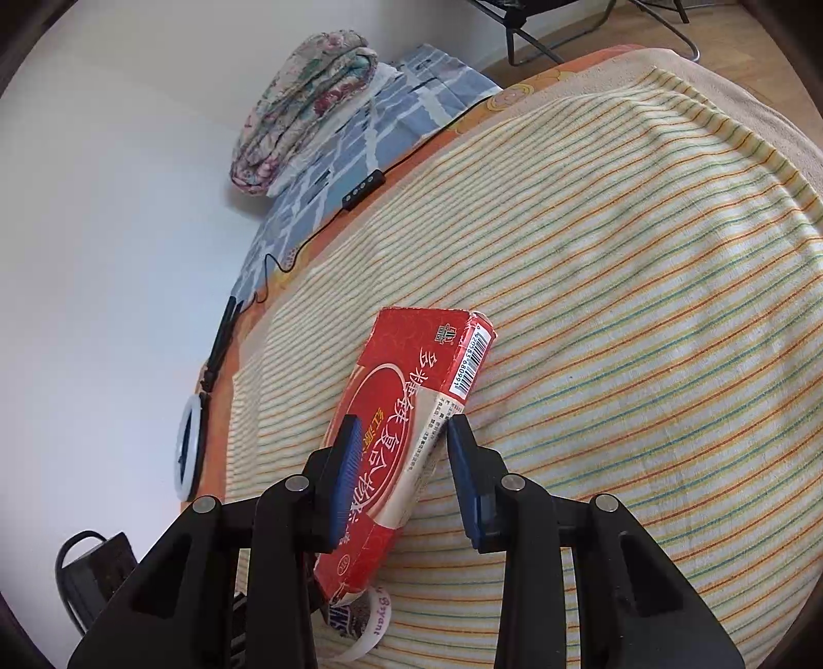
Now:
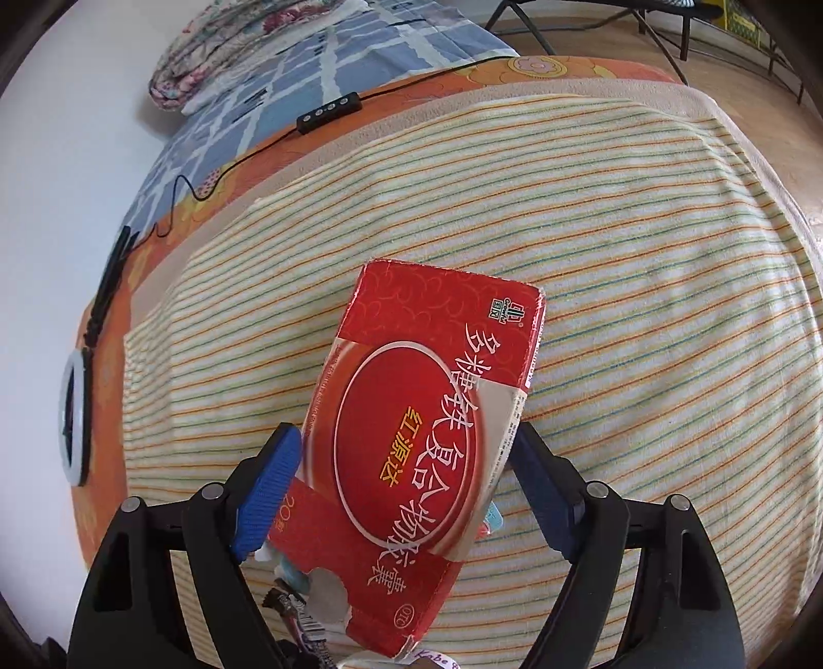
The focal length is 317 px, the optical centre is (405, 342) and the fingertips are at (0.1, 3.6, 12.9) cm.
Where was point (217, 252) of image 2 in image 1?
[290, 309]
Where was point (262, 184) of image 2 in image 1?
[319, 255]
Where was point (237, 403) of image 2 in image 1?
[300, 418]
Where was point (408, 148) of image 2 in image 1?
[396, 212]
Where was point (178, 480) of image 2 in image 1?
[260, 485]
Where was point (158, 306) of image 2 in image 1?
[255, 353]
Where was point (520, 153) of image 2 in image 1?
[466, 191]
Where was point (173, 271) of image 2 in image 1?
[265, 326]
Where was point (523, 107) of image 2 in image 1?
[470, 149]
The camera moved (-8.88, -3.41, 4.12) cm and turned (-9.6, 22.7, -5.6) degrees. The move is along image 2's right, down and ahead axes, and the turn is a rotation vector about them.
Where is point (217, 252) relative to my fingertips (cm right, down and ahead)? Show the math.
Same point in image 1: (290, 309)
Lens distortion: too large to triangulate
Estimated depth: about 20.1 cm
Right of the camera: about -14.1 cm
Down from the camera: about -6.7 cm
Offset = (right, down, depth) - fingertips = (-14.1, -6.7, 20.1) - (0.1, 3.6, 12.9) = (-14.2, -10.3, 7.2) cm
Would the fingertips close on that exact spot? no
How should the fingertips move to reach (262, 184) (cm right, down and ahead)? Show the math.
Same point in image 1: (319, 255)
Lens distortion: too large to triangulate
Estimated depth: about 21.2 cm
Right of the camera: about -11.4 cm
Down from the camera: about -12.6 cm
Offset = (right, down, depth) - fingertips = (-11.4, -12.6, 21.2) - (0.1, 3.6, 12.9) = (-11.5, -16.2, 8.3) cm
Would the fingertips close on that exact spot? no
